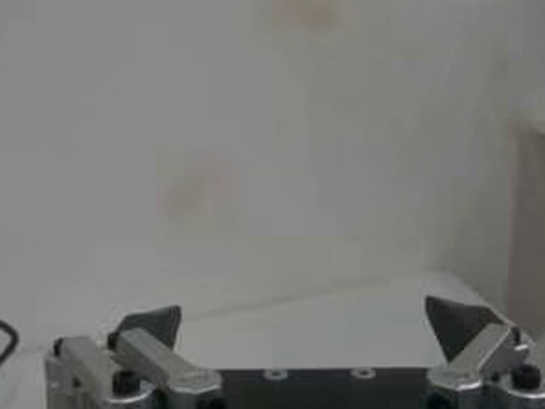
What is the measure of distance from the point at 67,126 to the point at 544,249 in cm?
55.5

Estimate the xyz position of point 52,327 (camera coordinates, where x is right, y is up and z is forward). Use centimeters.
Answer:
(-23.5, -13.0, 65.8)

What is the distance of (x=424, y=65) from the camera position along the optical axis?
2.119ft

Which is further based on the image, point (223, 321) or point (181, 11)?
point (223, 321)

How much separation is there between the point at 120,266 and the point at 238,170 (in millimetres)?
161

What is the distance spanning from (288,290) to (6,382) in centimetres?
29.8

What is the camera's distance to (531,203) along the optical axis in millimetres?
702

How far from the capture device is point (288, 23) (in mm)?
615

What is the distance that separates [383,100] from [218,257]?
24.6 cm

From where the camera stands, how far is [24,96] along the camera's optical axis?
59.8 cm

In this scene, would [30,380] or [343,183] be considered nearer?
[30,380]

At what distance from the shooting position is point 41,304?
0.650 m

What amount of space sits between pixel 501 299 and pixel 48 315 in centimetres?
51.6

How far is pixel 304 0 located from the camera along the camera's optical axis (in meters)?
0.612

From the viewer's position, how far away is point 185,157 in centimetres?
63.3

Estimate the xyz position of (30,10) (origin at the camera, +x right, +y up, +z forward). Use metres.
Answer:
(-0.235, 0.188, 0.579)

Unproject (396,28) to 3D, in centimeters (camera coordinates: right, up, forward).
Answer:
(13.1, 18.6, 63.2)

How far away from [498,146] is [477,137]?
0.027 meters

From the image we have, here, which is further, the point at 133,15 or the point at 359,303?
the point at 359,303

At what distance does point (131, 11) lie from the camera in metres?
0.592

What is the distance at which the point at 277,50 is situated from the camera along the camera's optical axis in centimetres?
62.0
